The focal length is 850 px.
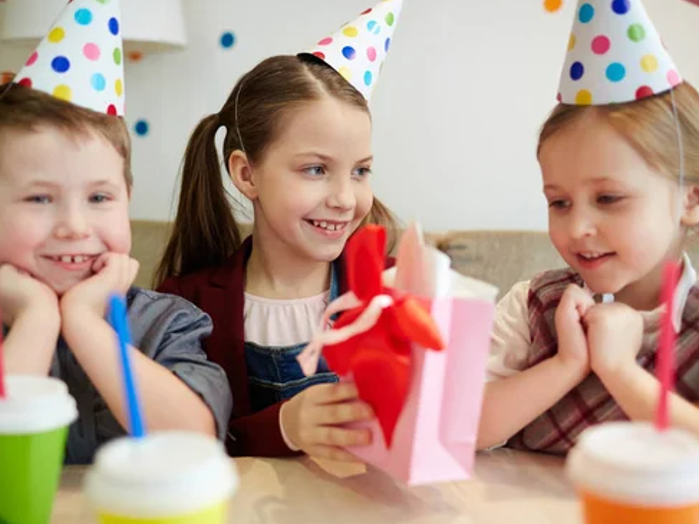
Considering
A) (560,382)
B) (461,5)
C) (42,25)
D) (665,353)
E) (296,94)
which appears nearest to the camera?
(665,353)

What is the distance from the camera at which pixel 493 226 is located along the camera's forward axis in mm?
2427

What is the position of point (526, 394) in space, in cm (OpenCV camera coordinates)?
(21, 16, 101)

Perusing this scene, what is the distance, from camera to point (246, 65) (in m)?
2.37

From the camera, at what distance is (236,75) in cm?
238

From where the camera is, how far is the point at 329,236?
1384 mm

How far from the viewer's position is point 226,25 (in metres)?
2.36

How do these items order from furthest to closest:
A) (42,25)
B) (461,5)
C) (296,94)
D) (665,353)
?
(461,5), (42,25), (296,94), (665,353)

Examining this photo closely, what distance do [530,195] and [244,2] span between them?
0.97 m

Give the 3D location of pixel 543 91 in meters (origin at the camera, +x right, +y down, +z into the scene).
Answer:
(0.54, -0.48, 2.38)

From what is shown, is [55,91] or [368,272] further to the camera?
[55,91]

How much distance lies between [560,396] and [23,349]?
2.00ft

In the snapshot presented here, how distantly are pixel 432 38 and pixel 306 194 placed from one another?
3.82 feet

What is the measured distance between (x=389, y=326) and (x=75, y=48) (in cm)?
54

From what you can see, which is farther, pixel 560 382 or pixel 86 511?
pixel 560 382

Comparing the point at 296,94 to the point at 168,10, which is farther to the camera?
the point at 168,10

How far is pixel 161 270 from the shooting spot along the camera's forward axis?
5.36ft

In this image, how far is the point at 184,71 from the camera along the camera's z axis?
239 cm

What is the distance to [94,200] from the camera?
1038 millimetres

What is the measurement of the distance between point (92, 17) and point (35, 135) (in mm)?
170

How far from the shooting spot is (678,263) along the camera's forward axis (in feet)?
3.52

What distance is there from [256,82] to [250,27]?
3.10 ft

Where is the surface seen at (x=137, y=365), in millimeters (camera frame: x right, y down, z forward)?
(-235, 114, 935)
